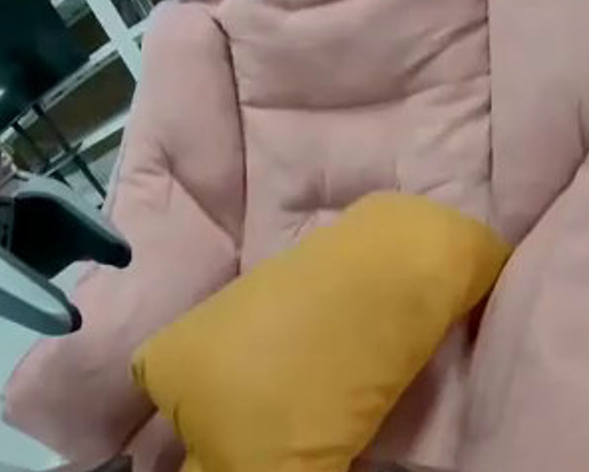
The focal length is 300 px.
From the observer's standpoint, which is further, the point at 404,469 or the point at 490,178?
the point at 490,178

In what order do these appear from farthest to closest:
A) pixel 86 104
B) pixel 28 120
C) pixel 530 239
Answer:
pixel 86 104
pixel 28 120
pixel 530 239

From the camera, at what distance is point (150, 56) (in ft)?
1.43

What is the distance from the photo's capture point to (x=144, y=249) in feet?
1.24

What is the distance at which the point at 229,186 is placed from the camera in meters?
0.47

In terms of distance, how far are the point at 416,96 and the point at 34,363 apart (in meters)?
0.56

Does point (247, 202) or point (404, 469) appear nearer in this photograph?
point (404, 469)

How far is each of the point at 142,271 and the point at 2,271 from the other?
25.1 centimetres

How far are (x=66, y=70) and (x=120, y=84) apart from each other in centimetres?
66.8

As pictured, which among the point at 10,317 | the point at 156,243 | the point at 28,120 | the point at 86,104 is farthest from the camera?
the point at 86,104

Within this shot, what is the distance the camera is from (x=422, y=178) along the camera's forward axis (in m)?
0.37

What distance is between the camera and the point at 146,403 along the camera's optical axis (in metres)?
0.30

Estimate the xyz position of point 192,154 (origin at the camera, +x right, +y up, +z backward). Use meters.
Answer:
(-0.149, 0.126, -0.443)

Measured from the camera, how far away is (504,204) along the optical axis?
30.5cm

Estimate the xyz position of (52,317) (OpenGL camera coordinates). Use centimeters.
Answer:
(-12.2, -3.5, -12.0)

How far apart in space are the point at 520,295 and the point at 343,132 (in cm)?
30.2

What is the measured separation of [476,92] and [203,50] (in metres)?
0.38

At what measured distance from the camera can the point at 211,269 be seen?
1.434 feet

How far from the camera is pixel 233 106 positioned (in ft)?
1.56

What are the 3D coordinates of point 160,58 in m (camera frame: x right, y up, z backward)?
(-0.195, 0.285, -0.432)

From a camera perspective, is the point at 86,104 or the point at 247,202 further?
the point at 86,104

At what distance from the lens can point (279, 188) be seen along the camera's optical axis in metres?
0.46

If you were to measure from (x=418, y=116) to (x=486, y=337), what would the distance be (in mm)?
271
